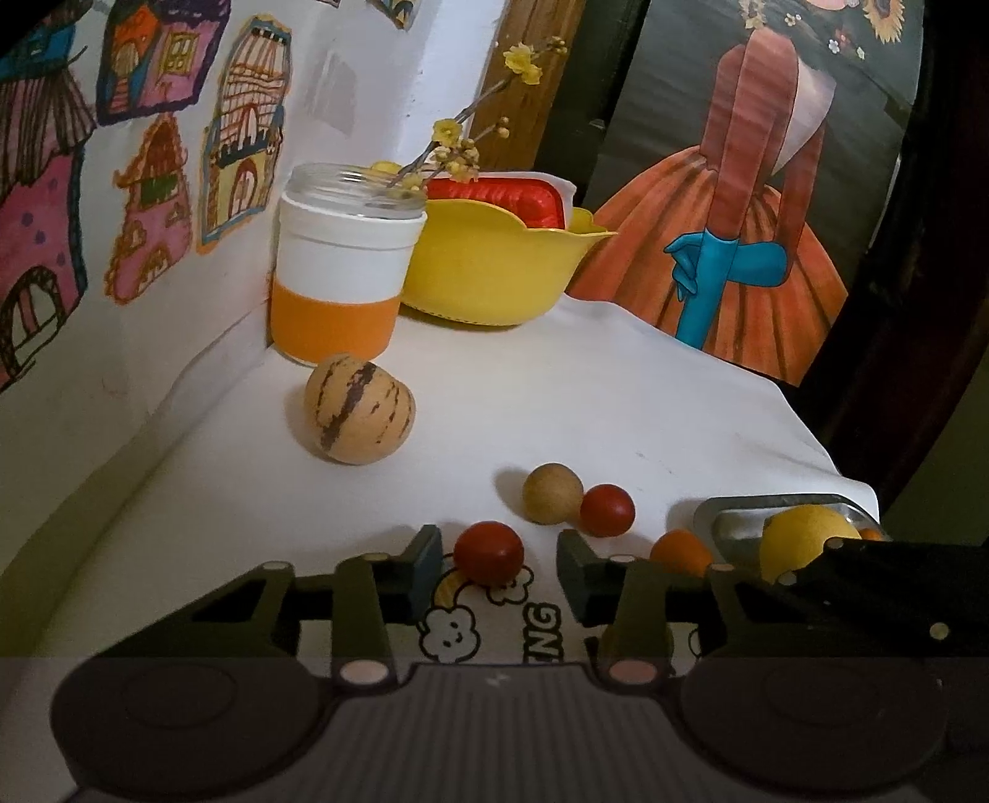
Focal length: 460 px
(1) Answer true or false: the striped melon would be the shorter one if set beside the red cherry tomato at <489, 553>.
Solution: False.
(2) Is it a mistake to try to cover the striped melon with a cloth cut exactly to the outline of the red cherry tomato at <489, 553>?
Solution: Yes.
